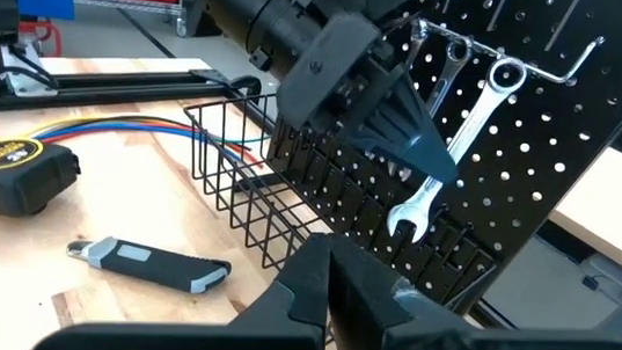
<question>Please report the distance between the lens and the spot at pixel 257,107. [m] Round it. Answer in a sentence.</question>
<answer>From the viewpoint of this photo, the spot at pixel 257,107 is 0.67 metres away.</answer>
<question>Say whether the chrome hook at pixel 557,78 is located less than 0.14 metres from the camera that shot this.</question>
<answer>no</answer>
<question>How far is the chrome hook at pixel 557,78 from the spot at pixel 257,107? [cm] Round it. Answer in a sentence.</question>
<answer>The distance of the chrome hook at pixel 557,78 from the spot at pixel 257,107 is about 50 centimetres.</answer>
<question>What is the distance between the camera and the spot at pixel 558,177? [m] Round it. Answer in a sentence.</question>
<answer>From the viewpoint of this photo, the spot at pixel 558,177 is 0.26 metres away.</answer>
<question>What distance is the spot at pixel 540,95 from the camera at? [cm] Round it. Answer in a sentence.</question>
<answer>In camera coordinates, the spot at pixel 540,95 has a depth of 27 centimetres.</answer>
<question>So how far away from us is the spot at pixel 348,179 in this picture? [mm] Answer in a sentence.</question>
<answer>The spot at pixel 348,179 sits 411 millimetres from the camera.</answer>
